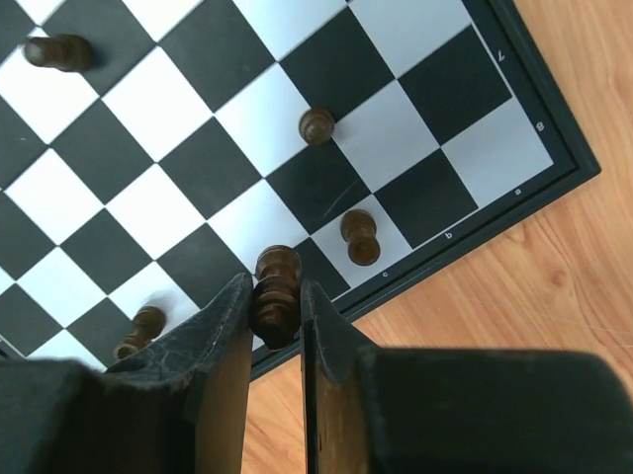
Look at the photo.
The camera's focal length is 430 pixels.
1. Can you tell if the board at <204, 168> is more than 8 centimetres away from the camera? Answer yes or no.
Yes.
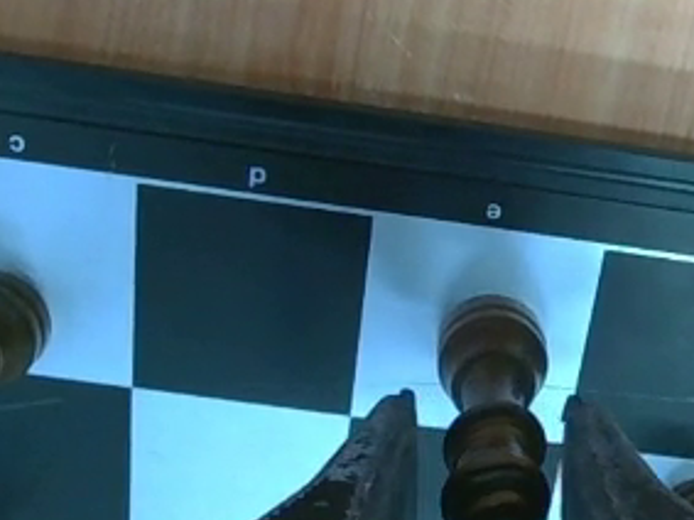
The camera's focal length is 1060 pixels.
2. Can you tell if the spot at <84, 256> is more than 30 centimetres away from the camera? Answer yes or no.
No.
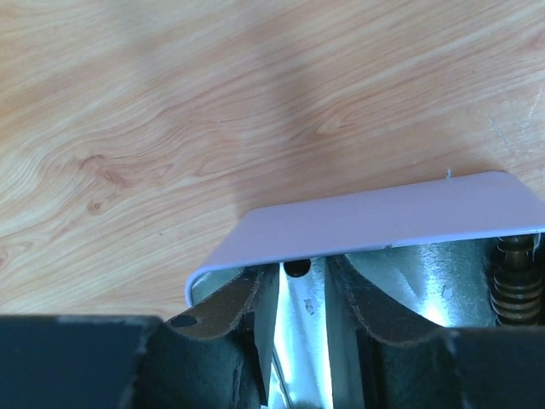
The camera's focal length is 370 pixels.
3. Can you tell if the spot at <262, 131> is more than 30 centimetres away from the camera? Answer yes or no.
No.
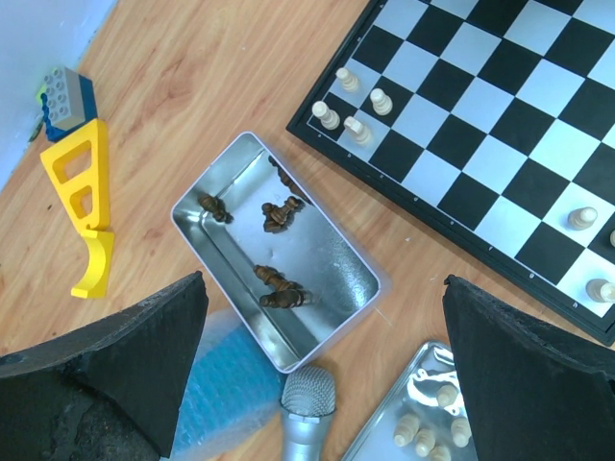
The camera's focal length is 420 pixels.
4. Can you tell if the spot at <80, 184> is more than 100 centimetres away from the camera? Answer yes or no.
No.
